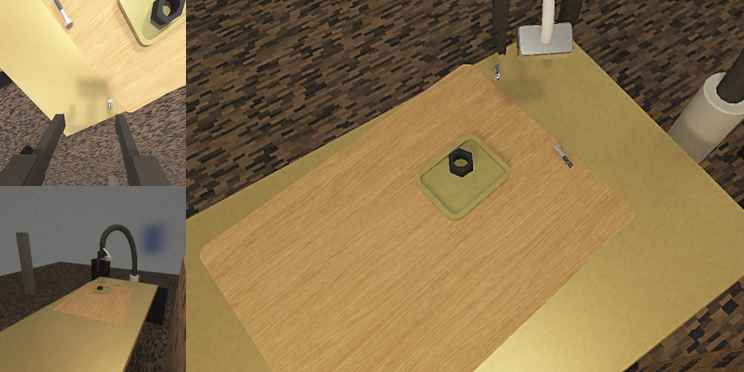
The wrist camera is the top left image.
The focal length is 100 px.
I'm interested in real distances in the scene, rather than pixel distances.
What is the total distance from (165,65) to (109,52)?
123mm

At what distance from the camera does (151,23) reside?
0.175 meters

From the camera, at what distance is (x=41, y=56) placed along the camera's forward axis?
211 mm

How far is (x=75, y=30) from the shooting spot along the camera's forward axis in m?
0.188

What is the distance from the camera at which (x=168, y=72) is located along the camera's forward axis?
214mm

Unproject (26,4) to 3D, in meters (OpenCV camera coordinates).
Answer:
(-0.112, -0.151, 0.175)

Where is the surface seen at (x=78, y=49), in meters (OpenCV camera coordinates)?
(-0.028, -0.087, 0.203)

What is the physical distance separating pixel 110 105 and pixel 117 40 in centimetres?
14.3

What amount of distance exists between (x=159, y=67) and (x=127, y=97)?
0.094 metres

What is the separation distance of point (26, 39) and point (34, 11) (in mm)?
50

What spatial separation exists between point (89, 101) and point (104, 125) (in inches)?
51.69

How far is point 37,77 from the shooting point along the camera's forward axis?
23.2 cm

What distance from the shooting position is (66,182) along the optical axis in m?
2.207

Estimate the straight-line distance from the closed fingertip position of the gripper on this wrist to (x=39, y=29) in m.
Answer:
0.188

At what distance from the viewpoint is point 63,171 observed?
202.9cm

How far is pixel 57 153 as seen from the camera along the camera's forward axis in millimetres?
1788

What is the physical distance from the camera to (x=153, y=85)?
0.229 metres

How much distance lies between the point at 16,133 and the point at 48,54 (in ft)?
6.240

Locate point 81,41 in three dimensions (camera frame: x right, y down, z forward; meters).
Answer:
(-0.022, -0.100, 0.196)
